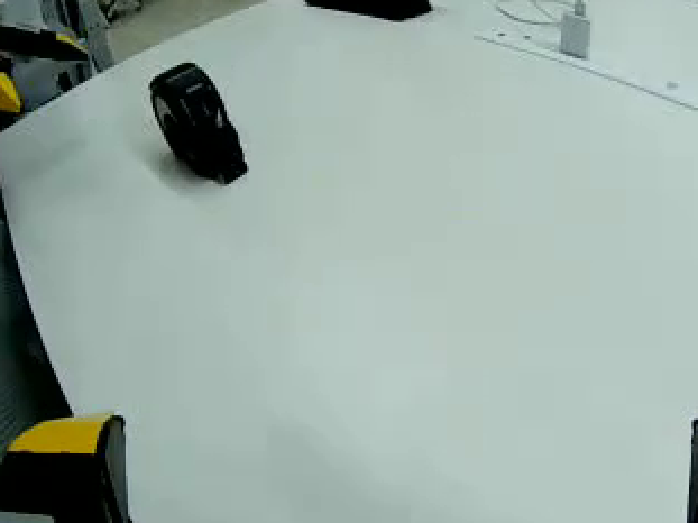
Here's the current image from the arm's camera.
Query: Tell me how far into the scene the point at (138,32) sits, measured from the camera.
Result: About 3.213 m.
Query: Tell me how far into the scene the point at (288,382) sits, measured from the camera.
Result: About 0.253 m.
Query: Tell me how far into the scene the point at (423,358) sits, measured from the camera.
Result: About 0.253 m.
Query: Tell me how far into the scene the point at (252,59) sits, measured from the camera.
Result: About 0.577 m.
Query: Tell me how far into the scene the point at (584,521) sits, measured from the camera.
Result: About 0.176 m.
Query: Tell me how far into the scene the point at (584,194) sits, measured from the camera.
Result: About 0.325 m.
